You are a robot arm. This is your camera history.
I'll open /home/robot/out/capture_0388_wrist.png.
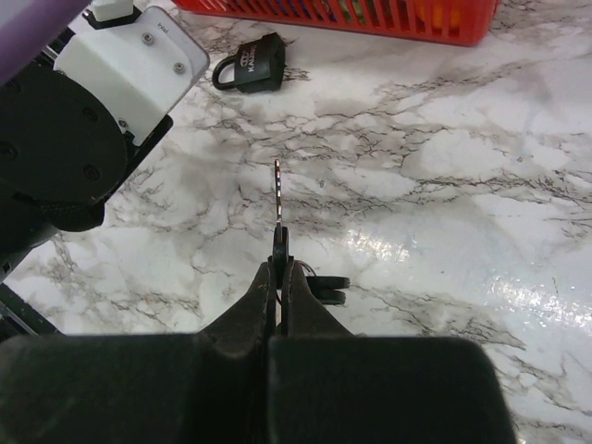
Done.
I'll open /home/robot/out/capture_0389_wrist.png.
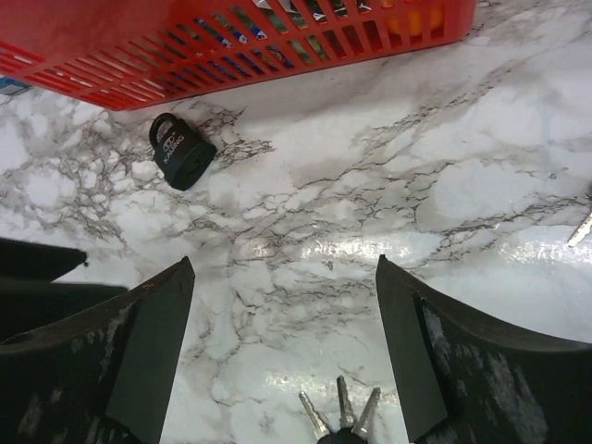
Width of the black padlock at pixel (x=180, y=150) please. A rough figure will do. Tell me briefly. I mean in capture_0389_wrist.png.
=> Something like 0.05 m.
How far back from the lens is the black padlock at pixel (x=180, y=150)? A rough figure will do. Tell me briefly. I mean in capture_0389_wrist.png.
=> I'd estimate 0.34 m.
